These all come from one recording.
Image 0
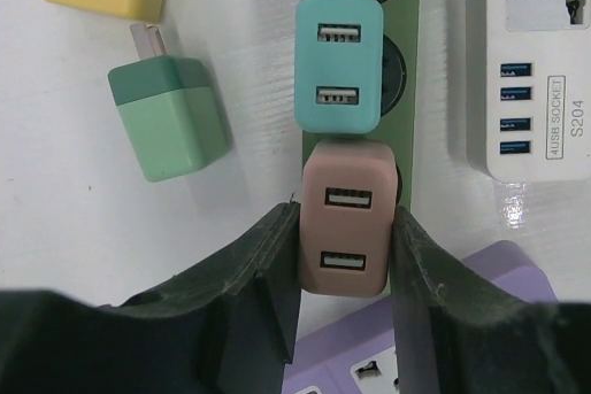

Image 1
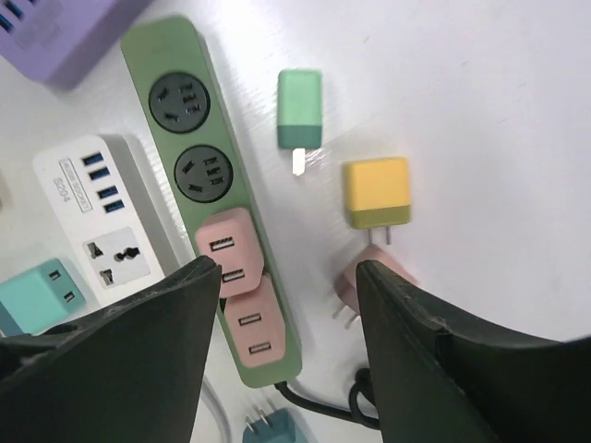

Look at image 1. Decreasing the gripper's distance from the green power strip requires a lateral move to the left.
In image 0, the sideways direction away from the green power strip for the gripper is left.
